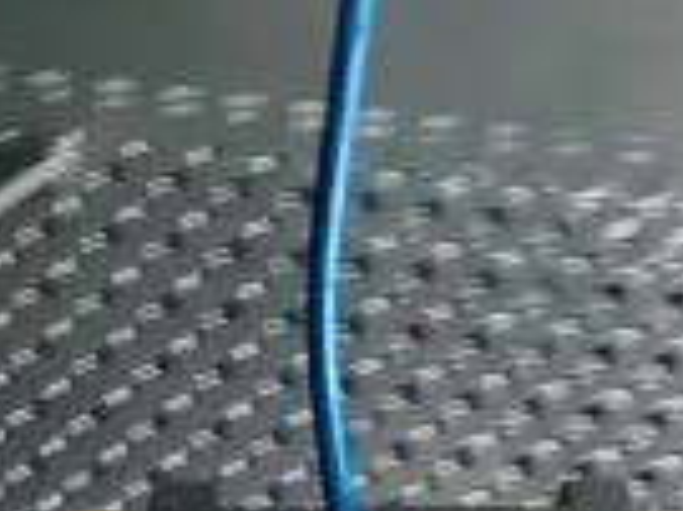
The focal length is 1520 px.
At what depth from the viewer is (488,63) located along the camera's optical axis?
0.45 metres

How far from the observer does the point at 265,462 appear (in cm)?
49.0

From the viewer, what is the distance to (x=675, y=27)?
0.45 m

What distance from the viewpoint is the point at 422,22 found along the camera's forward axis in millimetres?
453

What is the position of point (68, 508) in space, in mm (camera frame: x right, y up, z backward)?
(-90, -84, -501)

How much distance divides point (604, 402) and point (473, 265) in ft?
0.20

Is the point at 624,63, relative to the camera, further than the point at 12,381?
No

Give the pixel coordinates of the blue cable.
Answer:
[346,159]

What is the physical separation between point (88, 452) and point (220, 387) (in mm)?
50

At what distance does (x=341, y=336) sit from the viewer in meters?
0.48

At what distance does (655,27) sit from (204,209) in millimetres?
146

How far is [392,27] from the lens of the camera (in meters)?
0.45

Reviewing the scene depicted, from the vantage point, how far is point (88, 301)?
1.585ft

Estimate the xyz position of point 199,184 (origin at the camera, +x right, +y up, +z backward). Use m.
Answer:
(-0.043, 0.022, -0.470)

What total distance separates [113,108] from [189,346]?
0.08 meters

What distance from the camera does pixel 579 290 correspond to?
1.536ft

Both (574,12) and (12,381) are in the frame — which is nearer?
(574,12)
